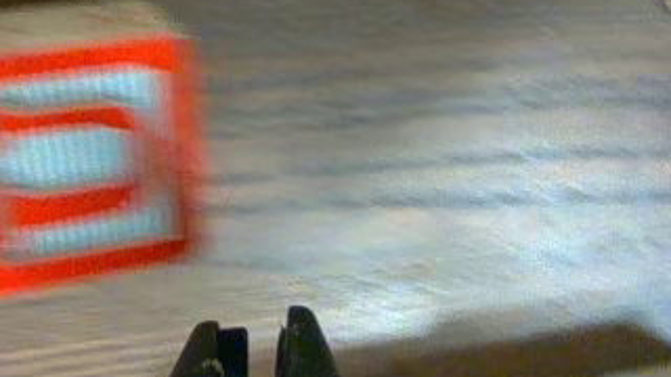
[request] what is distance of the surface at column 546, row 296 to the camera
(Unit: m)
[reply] Roughly 0.16 meters from the viewpoint.
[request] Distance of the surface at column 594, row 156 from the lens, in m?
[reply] 0.15 meters, roughly.
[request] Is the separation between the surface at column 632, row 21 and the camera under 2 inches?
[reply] No.
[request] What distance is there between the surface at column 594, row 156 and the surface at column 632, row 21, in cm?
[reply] It comes to 3 centimeters.
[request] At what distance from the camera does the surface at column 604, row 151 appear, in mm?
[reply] 150 millimeters or so.
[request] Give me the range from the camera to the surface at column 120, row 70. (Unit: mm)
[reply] It's roughly 74 millimeters from the lens.
